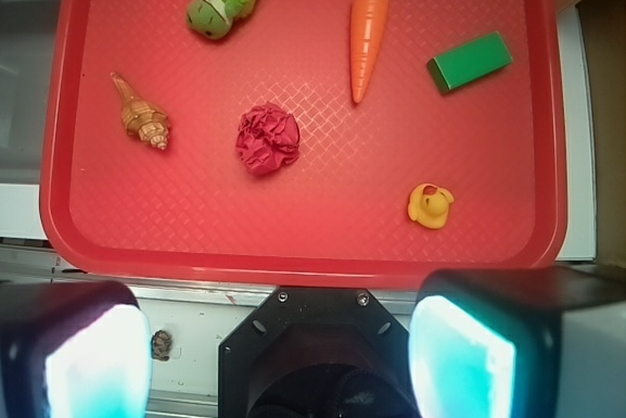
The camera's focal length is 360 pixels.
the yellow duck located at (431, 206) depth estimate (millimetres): 252
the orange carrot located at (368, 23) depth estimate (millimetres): 265
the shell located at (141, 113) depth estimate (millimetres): 263
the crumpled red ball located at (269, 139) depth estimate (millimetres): 246
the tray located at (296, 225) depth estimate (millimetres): 265
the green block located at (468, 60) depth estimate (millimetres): 263
